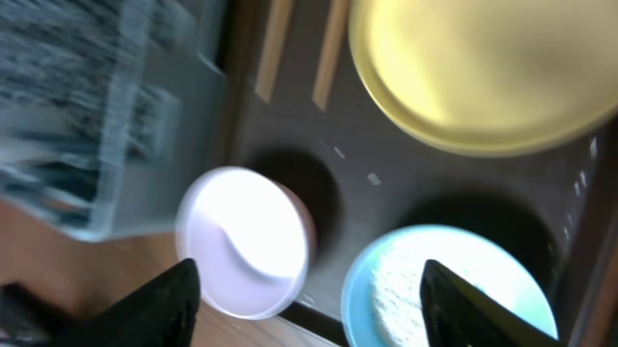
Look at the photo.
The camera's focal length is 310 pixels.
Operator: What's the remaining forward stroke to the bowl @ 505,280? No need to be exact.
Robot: 83 mm
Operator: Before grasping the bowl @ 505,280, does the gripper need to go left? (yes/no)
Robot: no
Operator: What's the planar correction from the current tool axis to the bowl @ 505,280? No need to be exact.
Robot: 128 mm right and 76 mm down
